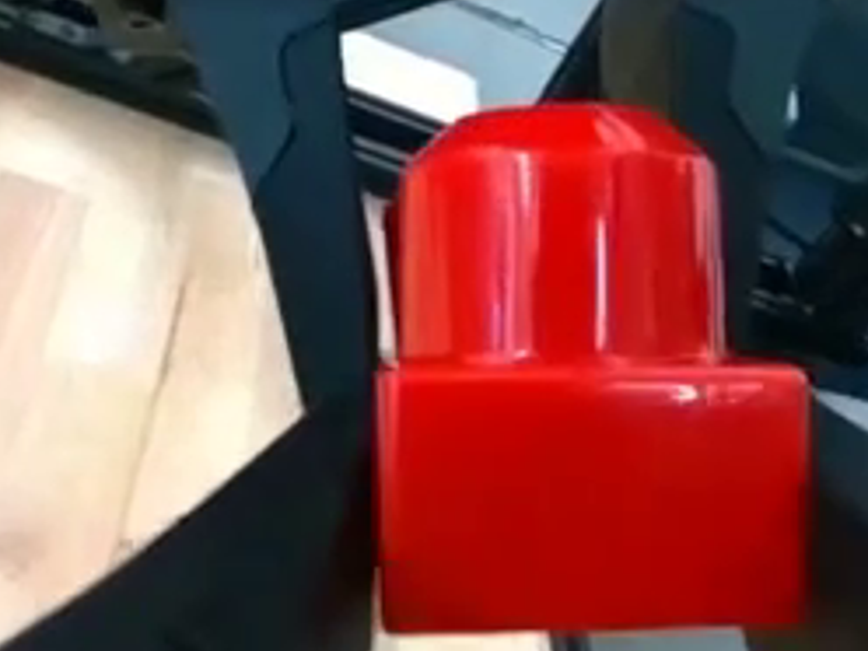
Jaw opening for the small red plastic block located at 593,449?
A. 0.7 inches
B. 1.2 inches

B

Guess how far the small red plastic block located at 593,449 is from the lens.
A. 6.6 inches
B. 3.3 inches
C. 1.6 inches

B

